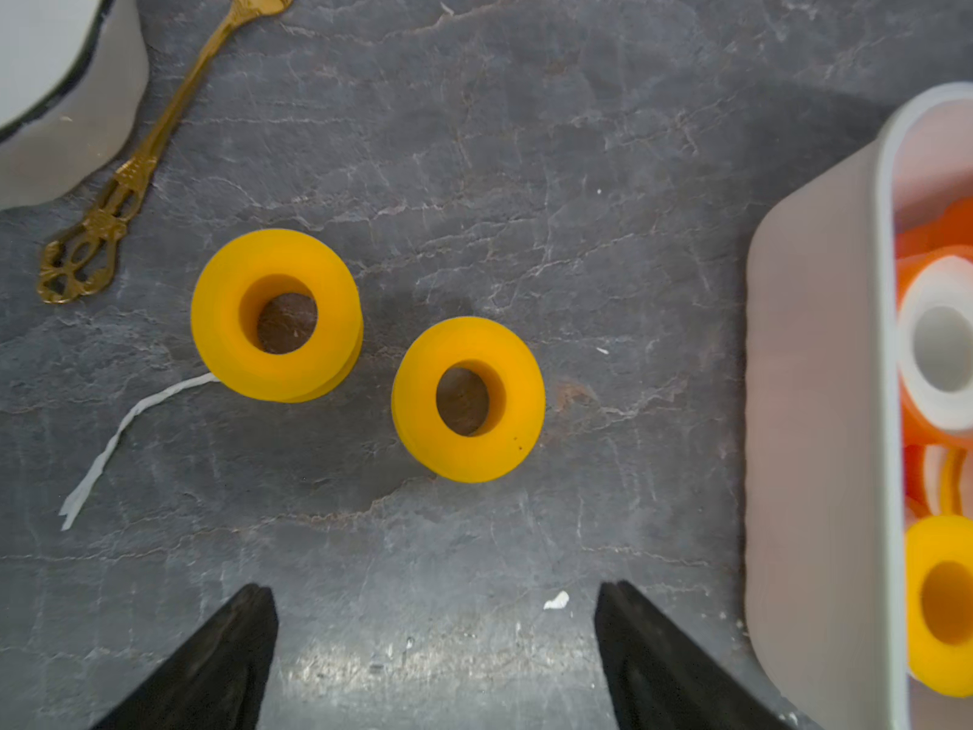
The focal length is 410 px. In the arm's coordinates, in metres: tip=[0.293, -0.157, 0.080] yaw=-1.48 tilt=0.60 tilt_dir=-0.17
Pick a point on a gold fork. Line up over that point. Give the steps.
Gold fork: pixel (95, 234)
Going straight down, the gripper lands at: (402, 520)
Offset right in the picture ≈ -0.120 m
Offset up in the picture ≈ 0.105 m
Picture right, in the arm's axes = (cos(yaw), sin(yaw)) = (cos(-1.48), sin(-1.48)) = (0.091, -0.996)
Picture up, in the arm's axes = (-sin(yaw), cos(yaw)) = (0.996, 0.091)
Move = offset right × picture right + offset up × picture up = -0.120 × (0.091, -0.996) + 0.105 × (0.996, 0.091) = (0.094, 0.129) m
New position = tip + move = (0.293, -0.157) + (0.094, 0.129) = (0.387, -0.028) m
Distance to move = √(0.094² + 0.129²) = 0.160 m
Already lined up (within 0.02 m)? 0.160 ≥ 0.02, so no
